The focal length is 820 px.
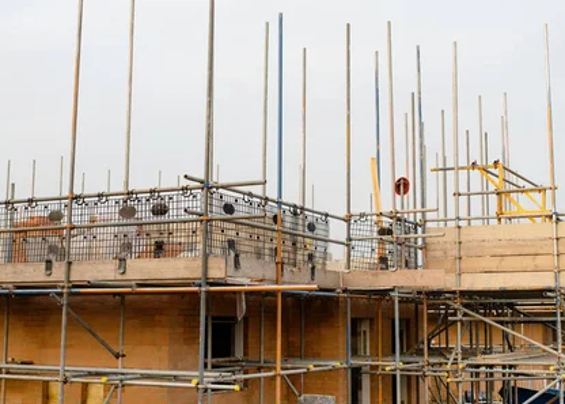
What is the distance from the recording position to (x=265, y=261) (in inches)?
517

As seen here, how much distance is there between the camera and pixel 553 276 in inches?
570

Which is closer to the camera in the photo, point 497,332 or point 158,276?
point 158,276

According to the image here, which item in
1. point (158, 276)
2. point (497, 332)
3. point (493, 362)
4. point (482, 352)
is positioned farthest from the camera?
point (497, 332)

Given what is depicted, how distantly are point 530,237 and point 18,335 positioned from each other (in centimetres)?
954

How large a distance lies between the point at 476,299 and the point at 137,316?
23.7 ft

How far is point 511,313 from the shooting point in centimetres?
2050

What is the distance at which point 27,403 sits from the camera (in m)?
14.7

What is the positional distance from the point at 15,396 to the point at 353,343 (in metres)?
7.10

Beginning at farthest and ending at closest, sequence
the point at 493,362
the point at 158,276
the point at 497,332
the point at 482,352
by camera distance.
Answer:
the point at 497,332
the point at 482,352
the point at 493,362
the point at 158,276

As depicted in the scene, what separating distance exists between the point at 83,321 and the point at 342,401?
5.56 metres

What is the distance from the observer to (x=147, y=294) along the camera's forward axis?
13.5m

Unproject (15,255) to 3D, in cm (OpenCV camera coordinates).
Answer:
(-482, 96, 1498)

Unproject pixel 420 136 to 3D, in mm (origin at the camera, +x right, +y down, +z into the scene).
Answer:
(3502, -1655, 20664)

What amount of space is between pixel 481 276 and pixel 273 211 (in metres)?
4.16

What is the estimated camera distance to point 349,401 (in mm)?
15761

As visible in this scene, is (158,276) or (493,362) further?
(493,362)

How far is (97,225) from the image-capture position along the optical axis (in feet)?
43.5

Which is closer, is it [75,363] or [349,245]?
[75,363]

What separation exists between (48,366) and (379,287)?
592 cm

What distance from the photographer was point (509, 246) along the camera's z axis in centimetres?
1510

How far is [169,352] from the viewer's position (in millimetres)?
13291

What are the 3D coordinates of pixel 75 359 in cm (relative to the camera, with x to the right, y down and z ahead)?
(-359, 273, 1437)
